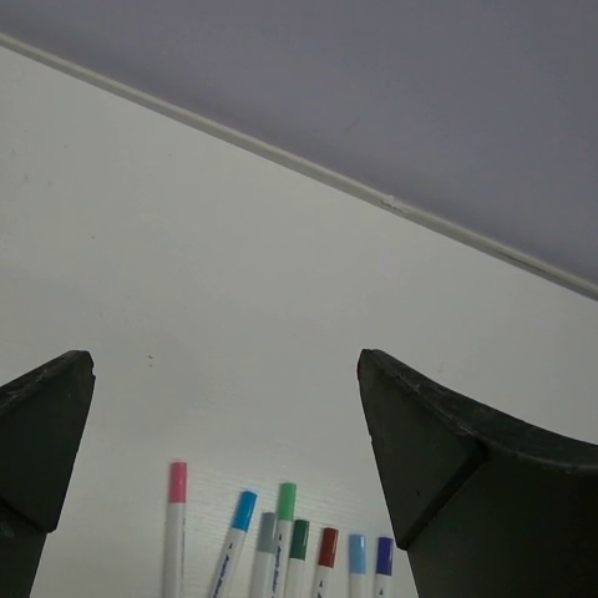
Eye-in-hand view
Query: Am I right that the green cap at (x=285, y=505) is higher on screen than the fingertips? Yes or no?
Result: No
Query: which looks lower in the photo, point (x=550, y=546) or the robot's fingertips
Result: Point (x=550, y=546)
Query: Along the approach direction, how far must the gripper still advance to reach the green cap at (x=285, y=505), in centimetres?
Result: Approx. 4.4 centimetres
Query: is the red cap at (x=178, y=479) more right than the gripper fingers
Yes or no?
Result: No
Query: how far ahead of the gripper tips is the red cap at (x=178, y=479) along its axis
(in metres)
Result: Approx. 0.052 metres
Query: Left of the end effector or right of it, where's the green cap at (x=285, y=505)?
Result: Right
